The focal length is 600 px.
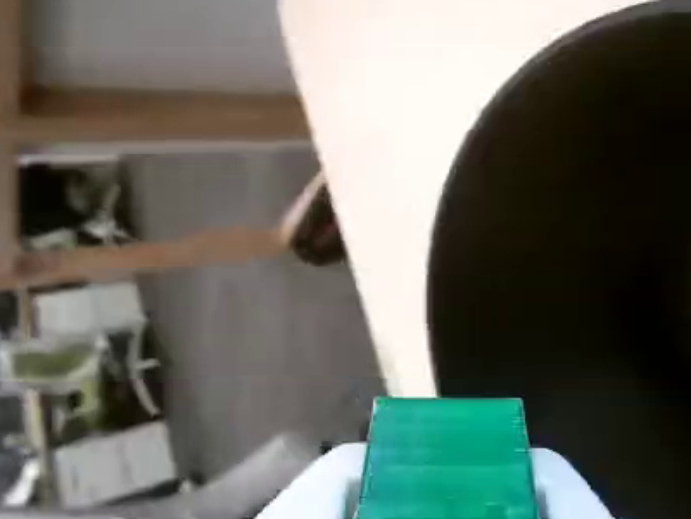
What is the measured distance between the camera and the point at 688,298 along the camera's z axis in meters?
0.188

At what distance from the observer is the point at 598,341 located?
191 millimetres

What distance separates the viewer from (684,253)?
0.186 meters

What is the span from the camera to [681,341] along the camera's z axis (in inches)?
7.52
